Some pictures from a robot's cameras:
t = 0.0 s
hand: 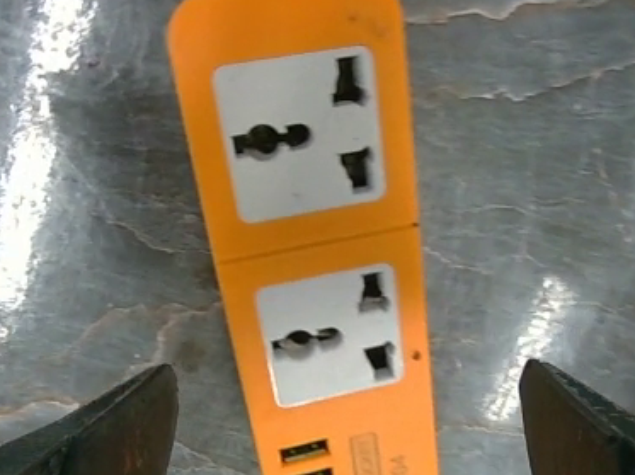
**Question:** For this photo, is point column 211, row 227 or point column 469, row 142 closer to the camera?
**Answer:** point column 211, row 227

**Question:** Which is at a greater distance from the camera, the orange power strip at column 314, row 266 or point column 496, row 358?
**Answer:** point column 496, row 358

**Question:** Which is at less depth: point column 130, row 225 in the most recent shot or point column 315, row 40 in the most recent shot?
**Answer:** point column 315, row 40 in the most recent shot

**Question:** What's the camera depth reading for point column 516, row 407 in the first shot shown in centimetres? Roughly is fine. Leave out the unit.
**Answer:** 22

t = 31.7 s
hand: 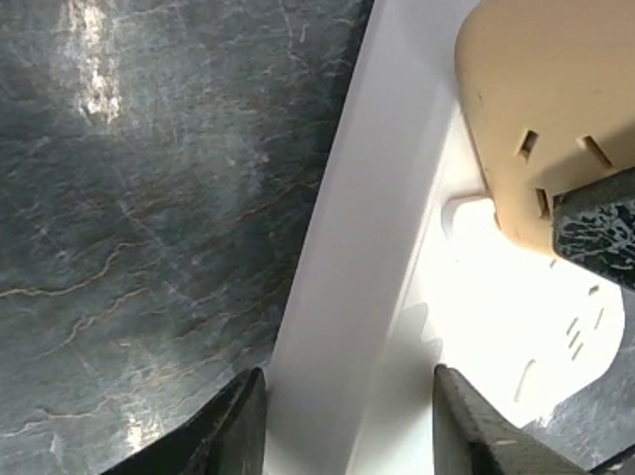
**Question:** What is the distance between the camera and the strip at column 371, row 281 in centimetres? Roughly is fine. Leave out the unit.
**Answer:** 14

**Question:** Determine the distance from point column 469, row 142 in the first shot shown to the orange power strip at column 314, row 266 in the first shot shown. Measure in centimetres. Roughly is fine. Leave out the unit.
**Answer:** 6

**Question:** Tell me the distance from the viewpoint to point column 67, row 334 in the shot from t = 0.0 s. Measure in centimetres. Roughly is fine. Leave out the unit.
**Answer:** 18

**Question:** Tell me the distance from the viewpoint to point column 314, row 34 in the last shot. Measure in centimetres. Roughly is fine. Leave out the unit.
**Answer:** 15

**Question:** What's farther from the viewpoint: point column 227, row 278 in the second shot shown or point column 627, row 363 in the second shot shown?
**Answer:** point column 627, row 363 in the second shot shown

